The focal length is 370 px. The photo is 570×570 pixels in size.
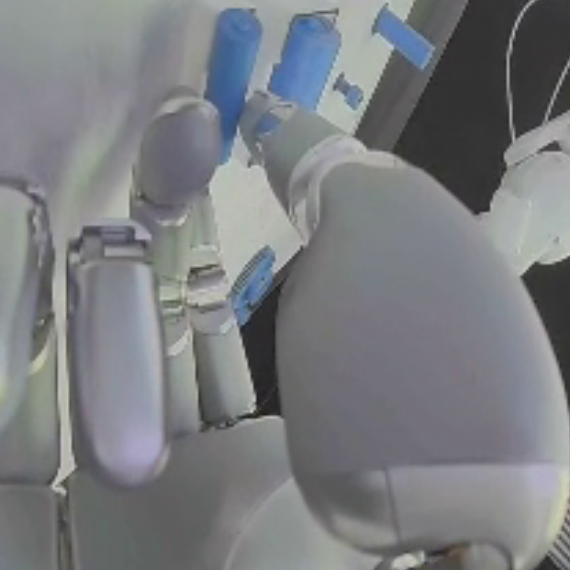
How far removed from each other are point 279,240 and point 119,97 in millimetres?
290

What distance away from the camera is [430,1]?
34.5 centimetres

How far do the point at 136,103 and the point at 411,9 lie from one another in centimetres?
30.2

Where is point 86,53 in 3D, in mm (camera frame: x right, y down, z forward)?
(-55, -50, 85)

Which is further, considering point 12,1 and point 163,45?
point 163,45

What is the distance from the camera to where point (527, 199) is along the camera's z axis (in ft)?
1.05

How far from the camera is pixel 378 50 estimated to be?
283 millimetres

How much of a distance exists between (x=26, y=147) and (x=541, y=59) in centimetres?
80.0

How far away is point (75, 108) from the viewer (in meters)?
0.09

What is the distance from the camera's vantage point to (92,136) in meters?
0.10

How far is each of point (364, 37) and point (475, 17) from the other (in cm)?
54.5

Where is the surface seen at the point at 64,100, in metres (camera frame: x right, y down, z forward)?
(-0.063, -0.040, 0.088)

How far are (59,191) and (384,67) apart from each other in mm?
322

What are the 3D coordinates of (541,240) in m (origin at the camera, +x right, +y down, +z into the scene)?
(0.254, -0.025, 0.321)

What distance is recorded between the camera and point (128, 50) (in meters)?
0.10

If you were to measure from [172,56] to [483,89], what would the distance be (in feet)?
2.42

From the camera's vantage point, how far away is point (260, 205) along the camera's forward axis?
274 millimetres

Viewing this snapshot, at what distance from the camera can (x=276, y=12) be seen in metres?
0.14

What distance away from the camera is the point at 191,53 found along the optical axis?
117 mm
